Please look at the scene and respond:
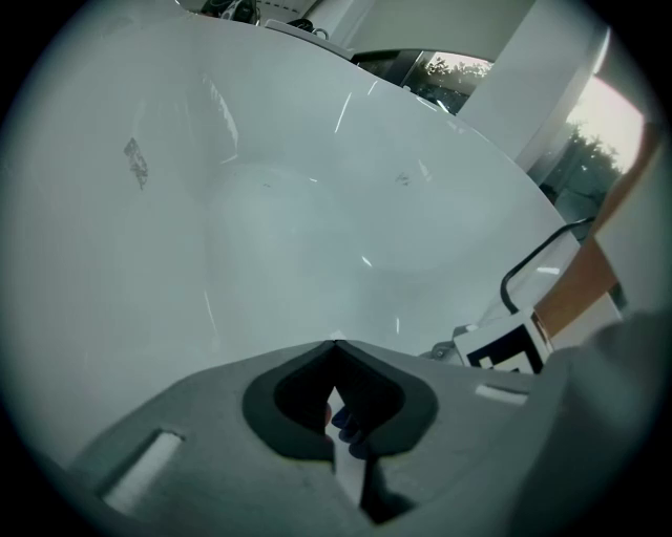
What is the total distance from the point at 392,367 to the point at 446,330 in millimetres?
301

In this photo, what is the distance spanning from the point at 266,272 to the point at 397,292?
30.2 cm

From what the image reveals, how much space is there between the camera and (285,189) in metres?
0.49

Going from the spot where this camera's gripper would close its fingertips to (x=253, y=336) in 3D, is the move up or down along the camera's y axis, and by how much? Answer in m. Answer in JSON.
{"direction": "down", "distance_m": 0.071}

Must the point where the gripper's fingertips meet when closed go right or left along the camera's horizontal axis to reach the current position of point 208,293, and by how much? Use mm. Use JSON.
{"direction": "left", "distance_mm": 241}

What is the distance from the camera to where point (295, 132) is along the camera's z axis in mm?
481

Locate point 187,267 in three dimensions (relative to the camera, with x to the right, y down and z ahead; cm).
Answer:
(-27.6, 0.2, 23.3)

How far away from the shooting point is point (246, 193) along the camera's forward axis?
1.380ft

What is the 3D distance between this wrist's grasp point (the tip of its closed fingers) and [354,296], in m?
0.25

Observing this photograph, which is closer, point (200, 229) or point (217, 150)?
point (200, 229)

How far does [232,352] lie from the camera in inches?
8.62

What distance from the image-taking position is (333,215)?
19.07 inches

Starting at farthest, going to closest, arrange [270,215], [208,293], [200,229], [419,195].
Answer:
[270,215] → [419,195] → [200,229] → [208,293]

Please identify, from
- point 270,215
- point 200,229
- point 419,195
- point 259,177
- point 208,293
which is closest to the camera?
point 208,293

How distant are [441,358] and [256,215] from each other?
475 mm

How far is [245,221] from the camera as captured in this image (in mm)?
369

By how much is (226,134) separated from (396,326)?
0.77m

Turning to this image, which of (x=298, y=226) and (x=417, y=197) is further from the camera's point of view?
(x=298, y=226)

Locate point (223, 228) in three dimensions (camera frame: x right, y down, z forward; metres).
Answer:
(-0.272, -0.094, 0.333)

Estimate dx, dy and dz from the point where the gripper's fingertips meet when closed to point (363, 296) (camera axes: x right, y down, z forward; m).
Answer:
(0.059, 0.017, 0.256)

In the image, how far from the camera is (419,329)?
1.012ft

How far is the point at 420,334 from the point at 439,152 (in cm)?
42.6

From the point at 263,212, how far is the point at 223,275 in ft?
0.69

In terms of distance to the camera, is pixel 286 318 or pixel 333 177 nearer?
pixel 286 318

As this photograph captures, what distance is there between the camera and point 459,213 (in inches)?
11.08

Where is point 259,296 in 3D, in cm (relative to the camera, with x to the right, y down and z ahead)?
(-14.9, 5.9, 29.3)

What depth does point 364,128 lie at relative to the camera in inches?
16.19
